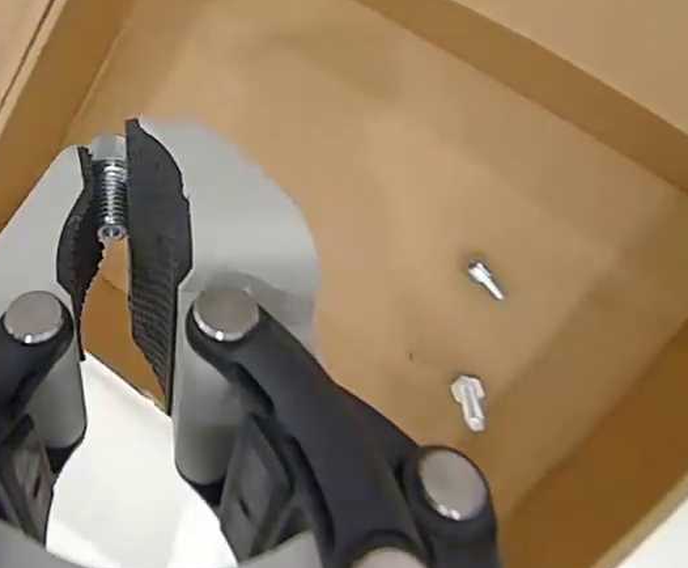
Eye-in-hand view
Seen from the camera, the surface at (156, 51) lies at a depth of 0.312 m.
Seen from the camera, the surface at (251, 224) lies at a depth of 0.100 m.
Seen from the camera, the surface at (493, 371) lies at a depth of 0.344 m.
Seen from the camera, the surface at (501, 104) lies at a depth of 0.308 m.
